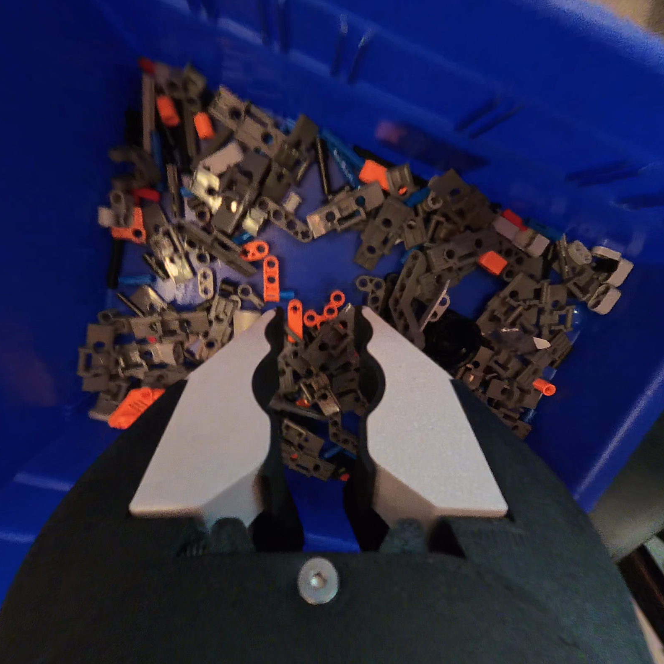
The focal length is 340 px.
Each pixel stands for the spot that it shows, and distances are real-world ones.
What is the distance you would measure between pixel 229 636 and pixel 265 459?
31 mm

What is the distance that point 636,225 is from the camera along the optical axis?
5.87 inches

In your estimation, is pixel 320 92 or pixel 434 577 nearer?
pixel 434 577

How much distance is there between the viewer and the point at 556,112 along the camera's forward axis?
0.327 ft

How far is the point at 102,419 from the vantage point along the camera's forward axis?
0.618 feet

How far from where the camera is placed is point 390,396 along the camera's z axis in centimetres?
8.8

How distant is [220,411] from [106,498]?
28 mm

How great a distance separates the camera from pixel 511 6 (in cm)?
7.5

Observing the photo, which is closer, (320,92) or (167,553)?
(167,553)

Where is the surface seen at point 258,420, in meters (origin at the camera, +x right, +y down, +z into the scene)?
(-0.018, 0.021, 0.079)

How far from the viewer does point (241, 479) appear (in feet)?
0.21

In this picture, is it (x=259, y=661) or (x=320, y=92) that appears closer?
(x=259, y=661)

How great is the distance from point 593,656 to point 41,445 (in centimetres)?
21.0

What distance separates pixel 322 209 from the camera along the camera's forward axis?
6.46 inches

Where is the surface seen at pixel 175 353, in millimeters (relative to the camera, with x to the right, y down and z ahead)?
(-85, 12, 179)

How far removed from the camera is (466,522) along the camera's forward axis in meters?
0.06

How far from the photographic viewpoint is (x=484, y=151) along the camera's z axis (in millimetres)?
130

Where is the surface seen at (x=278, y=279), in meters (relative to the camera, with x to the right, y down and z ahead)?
(-0.028, -0.026, 0.173)

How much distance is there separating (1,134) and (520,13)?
0.14 metres

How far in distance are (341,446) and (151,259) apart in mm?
148

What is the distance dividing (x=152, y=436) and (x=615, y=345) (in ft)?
0.72
